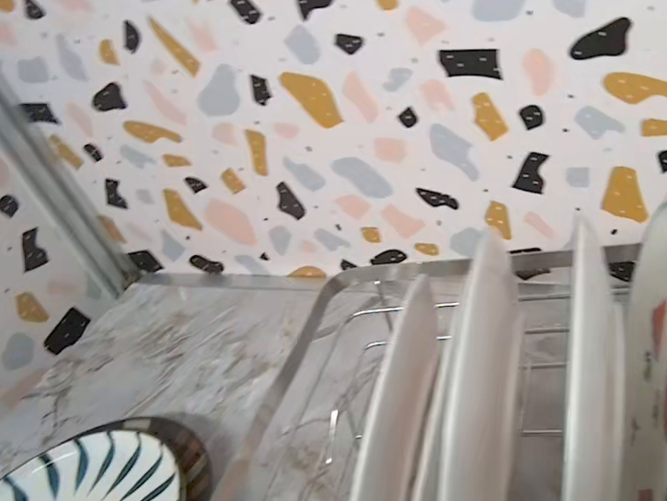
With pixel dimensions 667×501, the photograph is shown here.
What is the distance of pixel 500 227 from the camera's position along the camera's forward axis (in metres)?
0.583

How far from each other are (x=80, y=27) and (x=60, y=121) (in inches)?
5.12

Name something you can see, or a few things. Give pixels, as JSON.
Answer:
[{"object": "watermelon plate", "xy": [661, 432]}]

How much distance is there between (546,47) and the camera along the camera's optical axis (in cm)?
46.0

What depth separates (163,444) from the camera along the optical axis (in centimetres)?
54.6

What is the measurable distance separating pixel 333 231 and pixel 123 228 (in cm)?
29.1

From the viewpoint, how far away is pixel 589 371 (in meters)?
0.225

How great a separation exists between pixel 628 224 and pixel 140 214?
1.857ft

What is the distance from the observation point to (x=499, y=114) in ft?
1.688

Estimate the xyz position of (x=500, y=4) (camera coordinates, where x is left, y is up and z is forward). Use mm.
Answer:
(-129, 176, 461)

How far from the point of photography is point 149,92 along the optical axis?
0.689 meters

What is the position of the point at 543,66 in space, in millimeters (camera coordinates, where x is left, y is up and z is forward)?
(-166, 138, 471)

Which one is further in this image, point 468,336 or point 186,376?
point 186,376

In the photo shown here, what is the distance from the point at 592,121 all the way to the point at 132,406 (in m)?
0.493

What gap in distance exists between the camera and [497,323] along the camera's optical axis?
0.277 meters

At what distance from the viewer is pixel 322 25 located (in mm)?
551

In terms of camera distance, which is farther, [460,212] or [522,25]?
[460,212]

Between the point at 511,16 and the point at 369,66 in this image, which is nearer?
the point at 511,16
